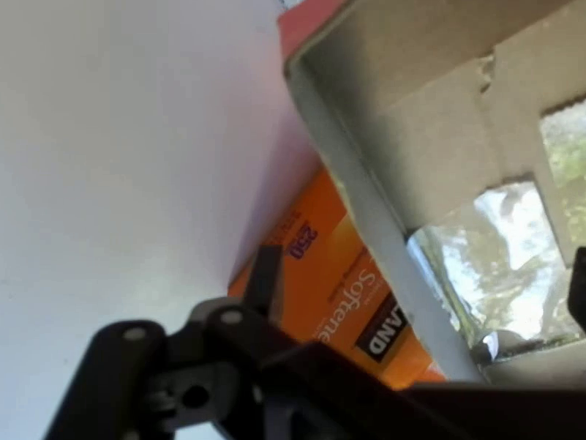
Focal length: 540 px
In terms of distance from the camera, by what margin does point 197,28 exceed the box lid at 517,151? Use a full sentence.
Measured from the camera, point 197,28 sits behind the box lid at 517,151 by 11.3 centimetres.

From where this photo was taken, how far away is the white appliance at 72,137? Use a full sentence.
The depth of the white appliance at 72,137 is 25.9 centimetres.

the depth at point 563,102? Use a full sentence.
Seen from the camera, point 563,102 lies at a depth of 14.9 centimetres.

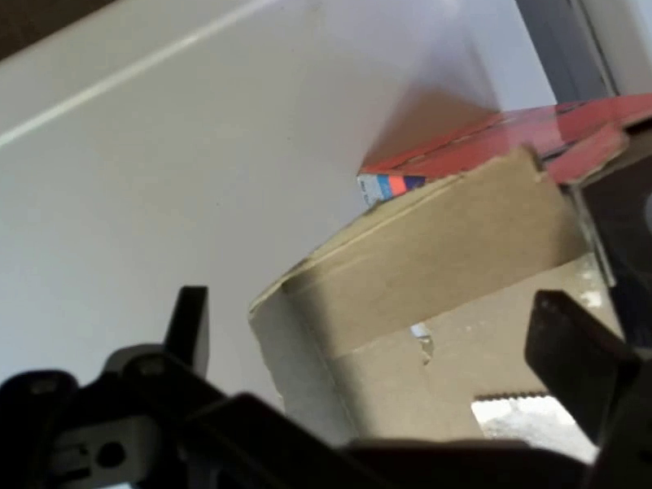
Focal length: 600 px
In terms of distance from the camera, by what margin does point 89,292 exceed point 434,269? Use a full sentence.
Measured from the camera, point 89,292 sits behind point 434,269 by 15.2 centimetres.

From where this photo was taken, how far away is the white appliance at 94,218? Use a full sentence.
The depth of the white appliance at 94,218 is 34.6 centimetres.

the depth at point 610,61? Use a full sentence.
Seen from the camera, point 610,61 lies at a depth of 43.6 centimetres.

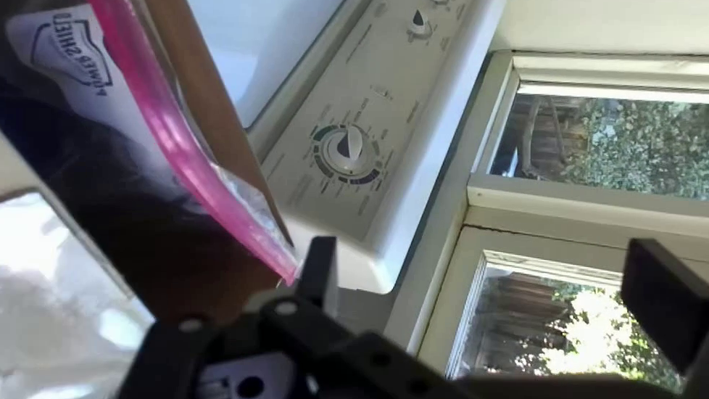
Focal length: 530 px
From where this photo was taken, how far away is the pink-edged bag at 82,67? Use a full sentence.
The depth of the pink-edged bag at 82,67 is 23.4 centimetres.

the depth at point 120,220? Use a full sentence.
Seen from the camera, point 120,220 lies at a depth of 34.1 centimetres.

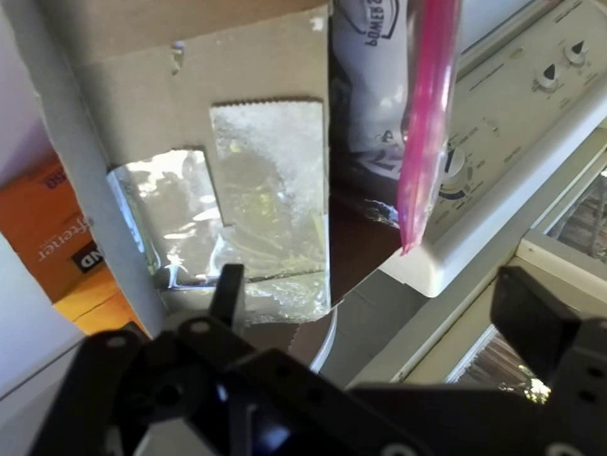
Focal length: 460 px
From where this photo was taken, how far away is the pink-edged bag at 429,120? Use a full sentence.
The depth of the pink-edged bag at 429,120 is 23.5 centimetres.

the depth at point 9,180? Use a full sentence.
Seen from the camera, point 9,180 lies at a depth of 32.8 centimetres.

